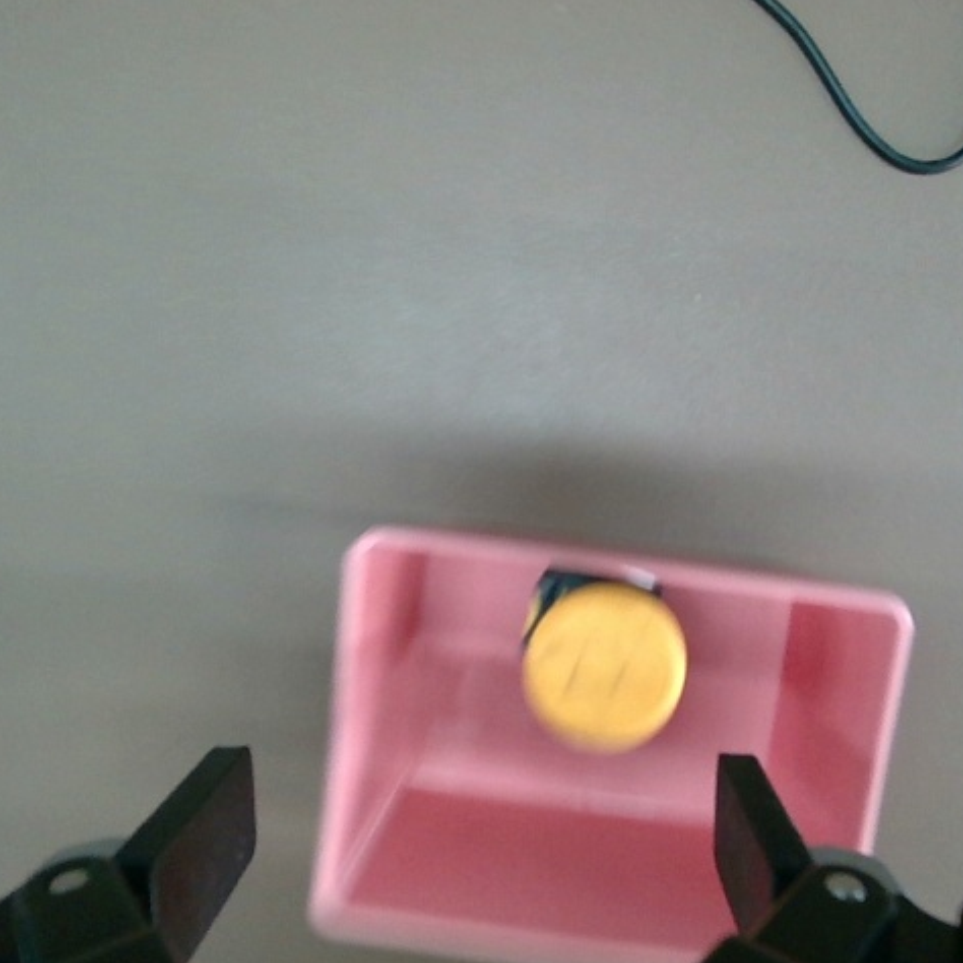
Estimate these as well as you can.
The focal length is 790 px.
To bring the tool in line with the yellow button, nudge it right.
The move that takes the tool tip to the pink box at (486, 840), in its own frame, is 0.007 meters to the left, 0.069 meters down and 0.090 meters forward.
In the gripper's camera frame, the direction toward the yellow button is up.
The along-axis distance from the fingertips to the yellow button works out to 0.035 meters.
